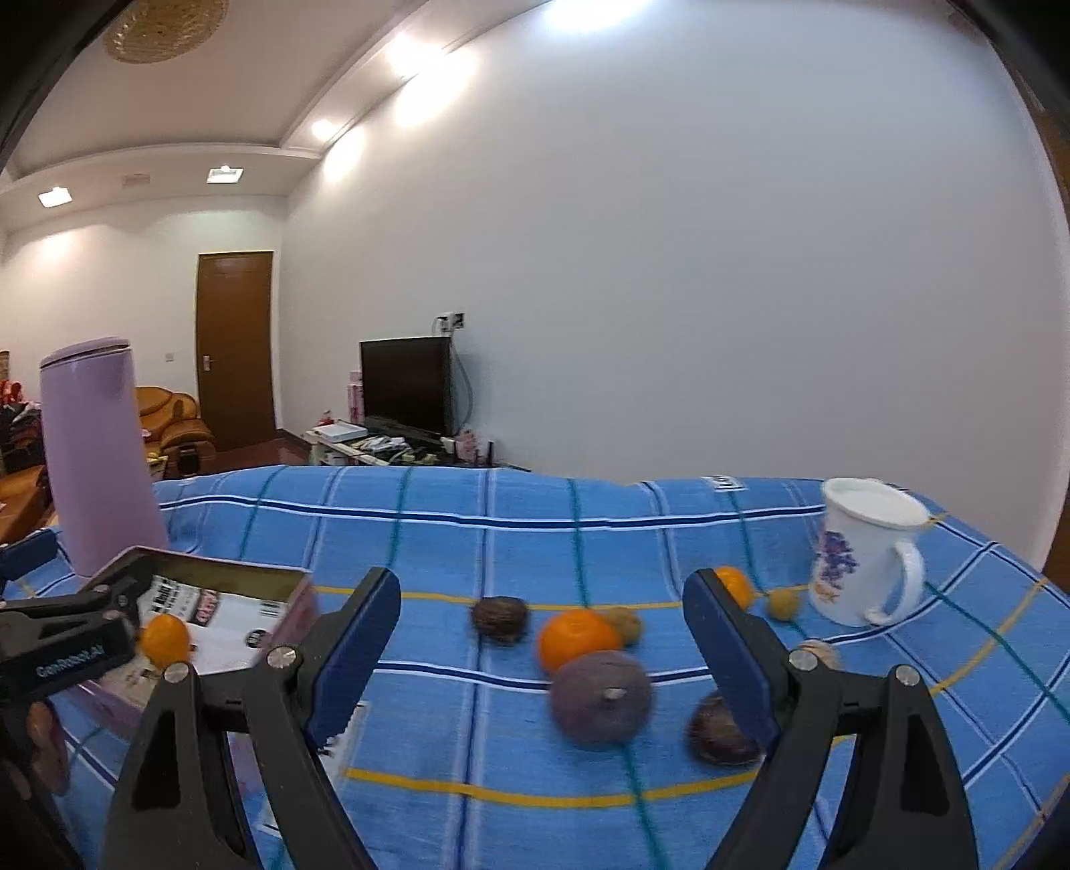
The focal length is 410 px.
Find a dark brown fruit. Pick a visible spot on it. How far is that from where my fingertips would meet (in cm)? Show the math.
Where the fingertips would meet: pixel (544, 575), depth ≈ 12.9 cm
Dark brown fruit: pixel (500, 620), depth ≈ 24.3 cm
Ahead = object depth − fingertip depth = 24.3 − 12.9 = 11.4 cm
Right of the fingertips ≈ -2.6 cm
Down from the fingertips ≈ 6.2 cm
Distance = √(ahead² + right² + down²) = √(11.4² + (-2.6)² + 6.2²) = 13.2 cm
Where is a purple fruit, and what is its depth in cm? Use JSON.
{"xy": [600, 698], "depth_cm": 15.7}
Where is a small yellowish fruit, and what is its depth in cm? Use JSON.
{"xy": [783, 604], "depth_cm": 25.8}
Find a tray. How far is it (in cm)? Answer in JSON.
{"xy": [221, 576], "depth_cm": 23.2}
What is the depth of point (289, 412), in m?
3.517
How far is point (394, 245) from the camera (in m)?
2.007
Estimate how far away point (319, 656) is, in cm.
7.1
